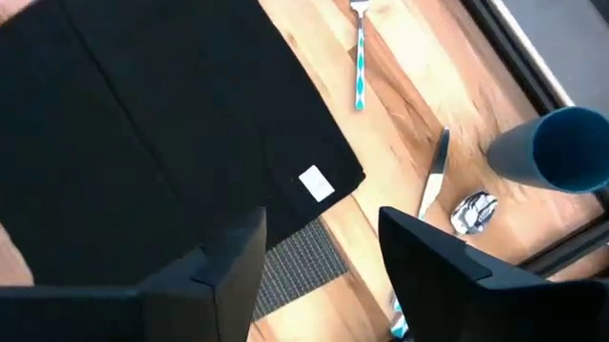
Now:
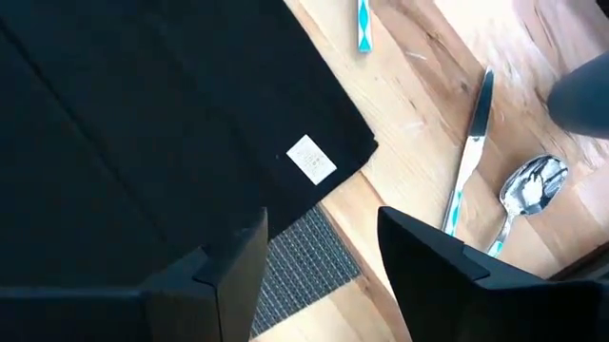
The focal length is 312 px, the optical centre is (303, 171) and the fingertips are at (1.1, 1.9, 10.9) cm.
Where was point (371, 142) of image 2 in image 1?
[361, 173]
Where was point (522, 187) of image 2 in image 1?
[465, 214]
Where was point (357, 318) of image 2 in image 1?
[343, 307]
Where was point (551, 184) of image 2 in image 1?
[484, 213]
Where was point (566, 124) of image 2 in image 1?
[499, 170]
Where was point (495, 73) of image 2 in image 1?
[451, 131]
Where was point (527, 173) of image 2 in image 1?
[467, 204]
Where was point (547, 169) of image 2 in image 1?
[479, 202]
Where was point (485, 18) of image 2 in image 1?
[445, 93]
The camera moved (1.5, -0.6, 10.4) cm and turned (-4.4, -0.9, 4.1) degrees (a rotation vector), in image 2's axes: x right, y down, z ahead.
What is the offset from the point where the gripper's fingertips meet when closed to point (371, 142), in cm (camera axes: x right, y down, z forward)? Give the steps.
Match in image 1: (361, 173)
Lens distortion: small
Without the rotation = (361, 173) rotated by (4.4, 0.9, -4.1) degrees = (365, 145)
Disparity in x = 365 - 371 = -6 px, too small to triangulate
Depth by eye: about 28.3 cm
Right of the camera = (x - centre x) * depth / focal length = (371 - 303) * 28.3 / 312 = 6.2 cm
Down from the camera = (y - centre y) * depth / focal length = (142 - 171) * 28.3 / 312 = -2.6 cm
Offset = (right, down, depth) - fingertips = (6.2, -2.6, 28.3) - (1.1, 1.9, 10.9) = (5.1, -4.5, 17.4) cm
Between the fingers? no
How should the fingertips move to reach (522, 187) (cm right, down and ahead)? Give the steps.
Match in image 1: (465, 214)
Lens distortion: small
Without the rotation = (465, 214) rotated by (4.4, 0.9, -4.1) degrees = (472, 178)
Disparity in x = 472 - 522 = -50 px
Pixels from centre = 472 - 303 = 169 px
Depth = (focal length * move right - pixels from centre * move ahead) / disparity = (312 * 1.5 - 169 * 10.4) / (-50) = (468 - 1757.6) / (-50) = -1289.6 / (-50) = 25.8 cm
Right of the camera: about 18.4 cm
Down from the camera: about 1.3 cm
Offset = (right, down, depth) - fingertips = (18.4, 1.3, 25.8) - (1.1, 1.9, 10.9) = (17.3, -0.6, 14.9) cm
Between the fingers? no
